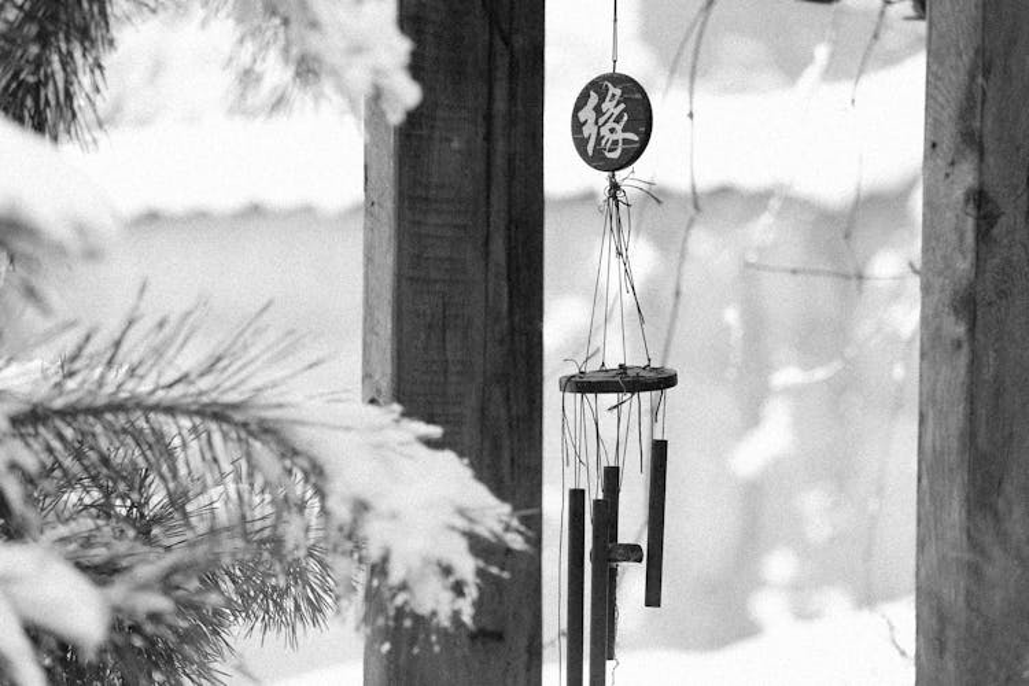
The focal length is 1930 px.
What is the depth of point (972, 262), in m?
1.247
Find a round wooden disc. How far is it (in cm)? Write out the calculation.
Position in the image: (620, 380)
Edges: (559, 384), (678, 376)
Size in pixels = √((678 - 559)² + (384 - 376)²) = 119 px
Actual size ≈ 8.0 cm
Distance = focal length · actual size / size in pixels = 1930 · 8.0 / 119 = 129.7 cm
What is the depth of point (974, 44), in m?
1.243
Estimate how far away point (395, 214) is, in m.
1.203
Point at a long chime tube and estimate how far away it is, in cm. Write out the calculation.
Position in the image: (611, 541)
Edges: (612, 467), (612, 659)
Size in pixels = 659 - 467 = 192 px
Actual size ≈ 13.9 cm
Distance = focal length · actual size / size in pixels = 1930 · 13.9 / 192 = 139.7 cm
